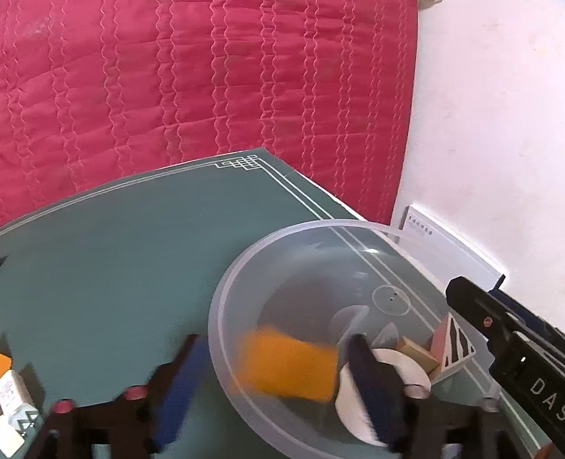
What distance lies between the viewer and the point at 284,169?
0.455 meters

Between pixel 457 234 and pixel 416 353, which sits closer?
pixel 416 353

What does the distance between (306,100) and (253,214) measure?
0.363 meters

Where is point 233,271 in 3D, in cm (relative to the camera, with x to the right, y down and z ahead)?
(-3.7, 3.1, 19.9)

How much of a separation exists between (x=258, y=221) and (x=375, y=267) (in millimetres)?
145

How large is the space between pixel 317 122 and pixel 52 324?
61.5 centimetres

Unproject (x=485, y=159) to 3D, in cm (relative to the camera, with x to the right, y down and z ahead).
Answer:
(54.7, -21.2, 57.0)

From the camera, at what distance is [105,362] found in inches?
6.20

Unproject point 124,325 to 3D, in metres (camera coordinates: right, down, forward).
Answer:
(-0.133, 0.076, 0.189)

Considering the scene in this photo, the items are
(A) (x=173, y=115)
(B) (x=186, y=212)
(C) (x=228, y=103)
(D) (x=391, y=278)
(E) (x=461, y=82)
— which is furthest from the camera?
(E) (x=461, y=82)

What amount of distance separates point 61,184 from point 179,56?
0.317 m

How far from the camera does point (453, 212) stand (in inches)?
28.01

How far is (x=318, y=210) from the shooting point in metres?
0.349

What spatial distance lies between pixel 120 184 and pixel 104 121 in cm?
12.8

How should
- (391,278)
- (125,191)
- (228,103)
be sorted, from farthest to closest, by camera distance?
(228,103), (125,191), (391,278)

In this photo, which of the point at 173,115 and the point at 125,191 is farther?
the point at 173,115

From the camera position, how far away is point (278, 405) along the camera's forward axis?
0.421ft

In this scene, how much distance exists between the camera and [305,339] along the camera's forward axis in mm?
189

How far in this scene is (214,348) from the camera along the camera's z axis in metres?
0.146

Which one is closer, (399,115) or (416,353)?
(416,353)

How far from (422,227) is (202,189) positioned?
28.29 inches

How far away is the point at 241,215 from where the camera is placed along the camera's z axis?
33.1 cm

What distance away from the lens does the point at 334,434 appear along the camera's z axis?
0.119 meters
